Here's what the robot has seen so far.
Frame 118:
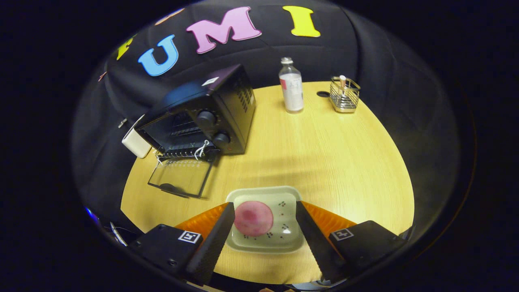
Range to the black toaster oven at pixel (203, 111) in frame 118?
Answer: 0.217 metres
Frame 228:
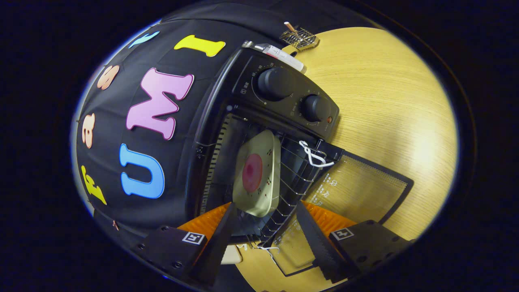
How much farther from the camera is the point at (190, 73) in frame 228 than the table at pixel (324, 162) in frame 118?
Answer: 0.200 metres
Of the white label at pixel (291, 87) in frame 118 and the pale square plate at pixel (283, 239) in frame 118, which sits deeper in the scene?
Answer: The white label
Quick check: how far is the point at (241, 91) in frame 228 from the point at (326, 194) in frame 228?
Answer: 0.204 metres
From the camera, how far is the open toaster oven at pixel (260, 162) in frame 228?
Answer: 0.213 metres
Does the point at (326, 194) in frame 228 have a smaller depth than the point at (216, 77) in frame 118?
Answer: Yes
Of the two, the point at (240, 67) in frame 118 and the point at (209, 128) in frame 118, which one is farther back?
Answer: The point at (240, 67) in frame 118
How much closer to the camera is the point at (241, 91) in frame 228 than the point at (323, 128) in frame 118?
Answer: 0.231 metres
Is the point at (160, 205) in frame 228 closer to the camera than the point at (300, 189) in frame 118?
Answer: No
